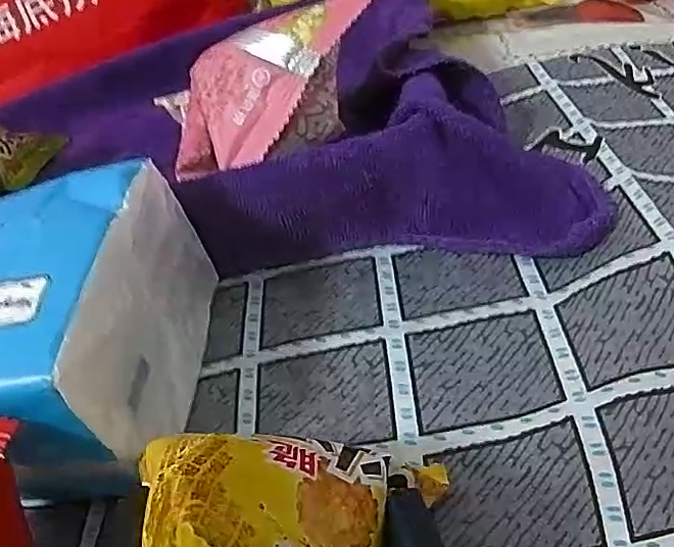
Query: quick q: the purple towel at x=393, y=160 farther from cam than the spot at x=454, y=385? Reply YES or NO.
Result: YES
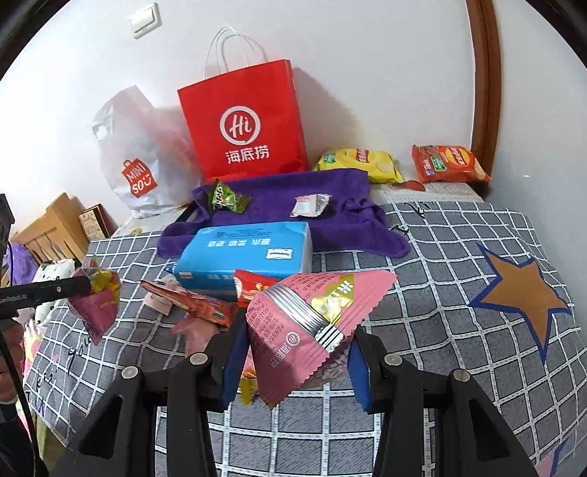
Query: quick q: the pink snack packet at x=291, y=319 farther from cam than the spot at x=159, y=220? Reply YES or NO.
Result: NO
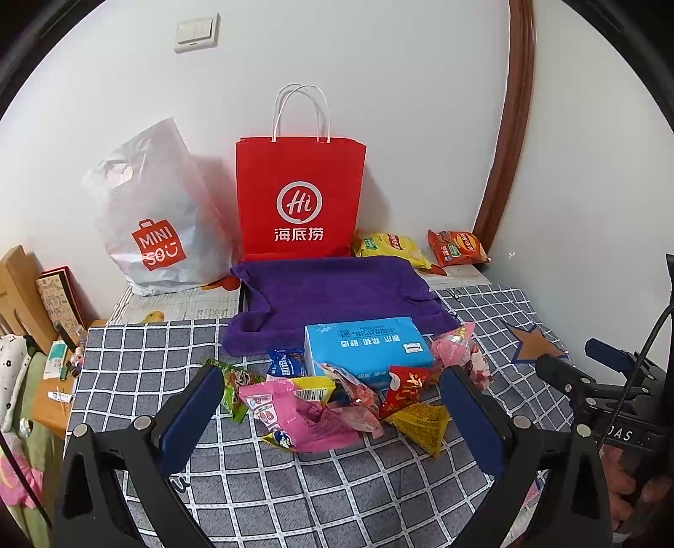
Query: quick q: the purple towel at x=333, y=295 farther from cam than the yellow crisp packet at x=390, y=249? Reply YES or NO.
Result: NO
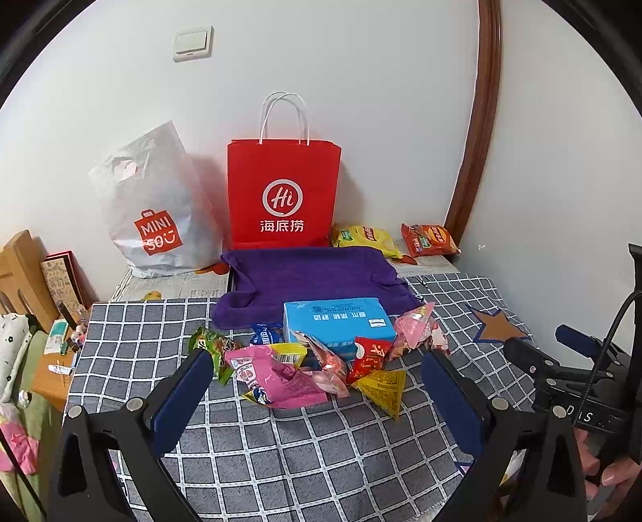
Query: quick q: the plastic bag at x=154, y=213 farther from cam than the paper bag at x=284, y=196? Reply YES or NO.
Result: NO
